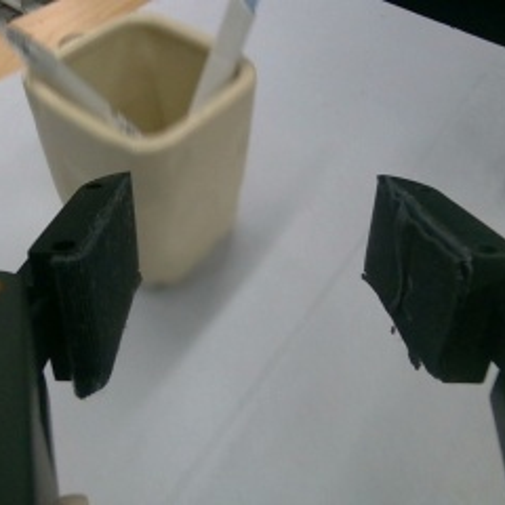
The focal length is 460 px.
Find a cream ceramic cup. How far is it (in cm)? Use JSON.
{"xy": [137, 57], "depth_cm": 23.3}
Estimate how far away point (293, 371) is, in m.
0.235
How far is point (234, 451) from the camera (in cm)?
21.1
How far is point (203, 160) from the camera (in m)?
0.195
